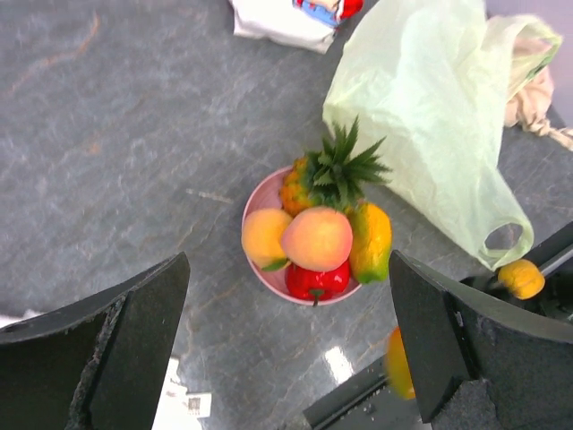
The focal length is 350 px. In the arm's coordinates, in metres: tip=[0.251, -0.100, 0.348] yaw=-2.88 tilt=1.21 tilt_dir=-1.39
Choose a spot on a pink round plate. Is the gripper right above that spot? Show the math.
Pink round plate: pixel (266, 190)
Spot straight below the gripper: (235, 309)
Offset right in the image ~ 0.035 m
Offset up in the image ~ 0.163 m
Image right, in the arm's axes = (cos(yaw), sin(yaw)) = (cos(-2.88), sin(-2.88)) = (-0.966, -0.259)
Image up, in the arm's axes = (-sin(yaw), cos(yaw)) = (0.259, -0.966)
Move = offset right * image right + offset up * image up = 0.035 * (-0.966, -0.259) + 0.163 * (0.259, -0.966) = (0.008, -0.167) m
New position = tip + move = (0.251, -0.100) + (0.008, -0.167) = (0.259, -0.267) m
Distance to move = sqrt(0.008**2 + (-0.167)**2) = 0.167 m
Lined up (within 0.02 m)? 0.167 >= 0.02, so no
